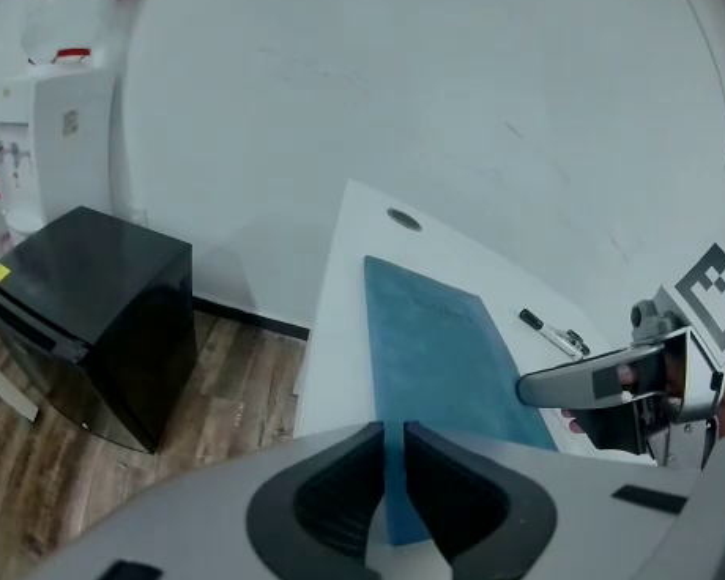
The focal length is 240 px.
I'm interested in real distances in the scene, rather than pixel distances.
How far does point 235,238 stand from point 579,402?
0.89 metres

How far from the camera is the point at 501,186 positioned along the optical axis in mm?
634

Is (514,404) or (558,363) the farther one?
(558,363)

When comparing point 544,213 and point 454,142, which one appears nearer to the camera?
point 454,142

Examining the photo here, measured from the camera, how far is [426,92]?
498 mm

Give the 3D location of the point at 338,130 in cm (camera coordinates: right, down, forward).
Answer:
(-7.1, -41.7, 56.5)

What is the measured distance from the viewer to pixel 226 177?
0.63m

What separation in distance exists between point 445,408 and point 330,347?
0.08m

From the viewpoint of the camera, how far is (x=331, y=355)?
5.46 inches

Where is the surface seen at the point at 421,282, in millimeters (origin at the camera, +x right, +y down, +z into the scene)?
(55, -7, 219)

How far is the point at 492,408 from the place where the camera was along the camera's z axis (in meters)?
0.14

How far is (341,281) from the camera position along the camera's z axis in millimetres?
198

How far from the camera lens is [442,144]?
1.890ft

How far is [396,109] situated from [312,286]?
61.8 cm

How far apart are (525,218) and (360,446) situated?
2.889 feet

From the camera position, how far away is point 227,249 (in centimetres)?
77.6

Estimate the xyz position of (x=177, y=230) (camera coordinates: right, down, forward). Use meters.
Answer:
(-0.643, -0.209, 0.725)

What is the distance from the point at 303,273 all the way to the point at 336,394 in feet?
2.45

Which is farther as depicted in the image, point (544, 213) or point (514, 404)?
point (544, 213)

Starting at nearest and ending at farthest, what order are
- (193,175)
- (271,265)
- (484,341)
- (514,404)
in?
(514,404), (484,341), (193,175), (271,265)

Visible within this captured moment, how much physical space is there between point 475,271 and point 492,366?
236 millimetres

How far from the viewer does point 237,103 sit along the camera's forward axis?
0.51m

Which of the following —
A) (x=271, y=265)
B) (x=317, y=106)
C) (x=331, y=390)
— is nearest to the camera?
(x=331, y=390)
